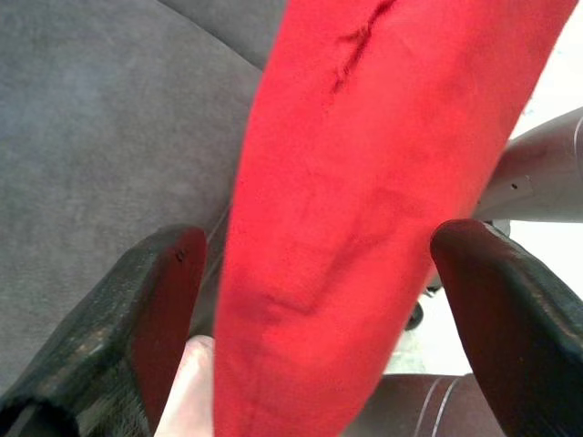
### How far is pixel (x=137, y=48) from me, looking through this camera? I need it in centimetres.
38.1 cm

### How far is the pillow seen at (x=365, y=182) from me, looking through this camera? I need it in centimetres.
9.5 cm

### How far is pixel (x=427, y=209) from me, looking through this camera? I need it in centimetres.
10.4 cm

